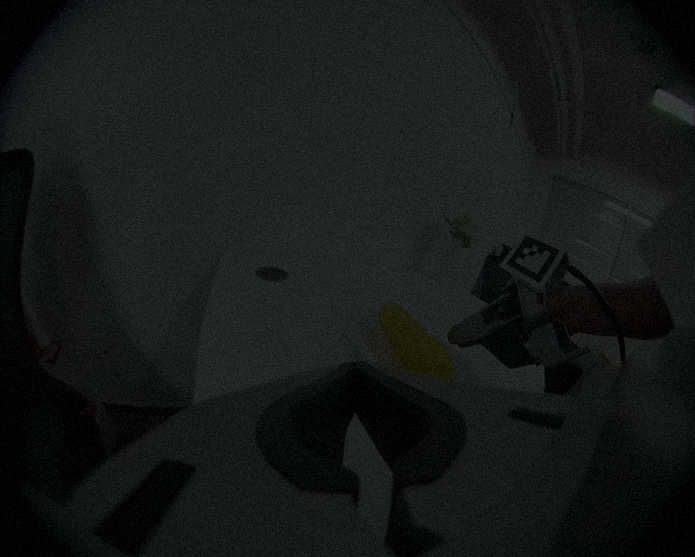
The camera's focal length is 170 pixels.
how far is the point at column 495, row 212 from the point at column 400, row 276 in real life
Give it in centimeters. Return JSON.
{"answer_cm": 117.6}
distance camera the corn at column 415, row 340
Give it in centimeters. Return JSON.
{"answer_cm": 19.6}
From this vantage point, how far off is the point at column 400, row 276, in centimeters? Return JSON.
{"answer_cm": 63.8}
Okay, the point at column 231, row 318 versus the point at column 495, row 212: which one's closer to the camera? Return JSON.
{"answer": "point at column 231, row 318"}
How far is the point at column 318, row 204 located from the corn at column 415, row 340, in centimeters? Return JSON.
{"answer_cm": 42.0}
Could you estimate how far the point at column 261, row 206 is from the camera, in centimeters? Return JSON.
{"answer_cm": 39.1}
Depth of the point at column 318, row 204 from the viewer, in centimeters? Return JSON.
{"answer_cm": 45.8}
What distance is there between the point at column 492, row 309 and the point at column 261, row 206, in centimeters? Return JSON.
{"answer_cm": 50.9}
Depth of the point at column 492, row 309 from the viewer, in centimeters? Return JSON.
{"answer_cm": 18.8}
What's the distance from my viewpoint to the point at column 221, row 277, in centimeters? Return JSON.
{"answer_cm": 29.7}
